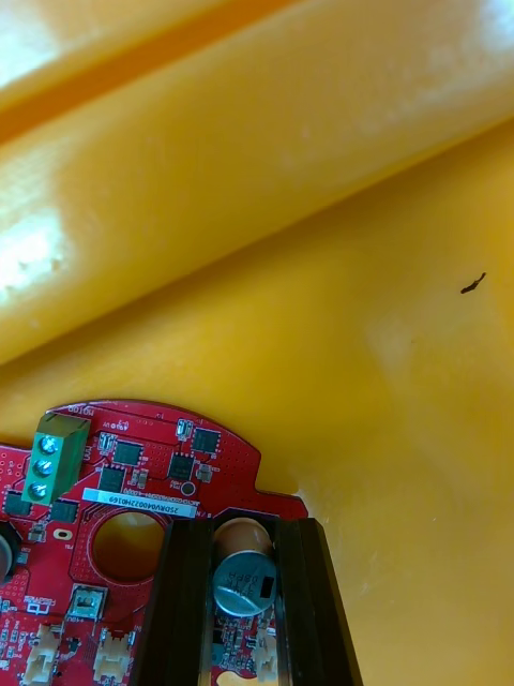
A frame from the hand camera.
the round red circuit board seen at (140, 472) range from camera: 11 cm
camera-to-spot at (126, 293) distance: 10 cm
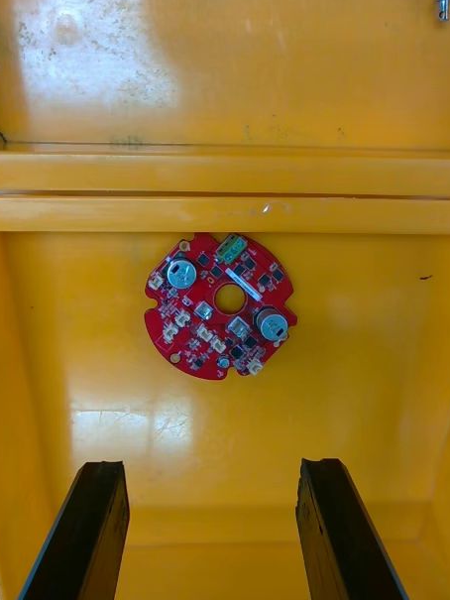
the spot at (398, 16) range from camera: 20 cm
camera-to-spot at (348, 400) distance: 28 cm
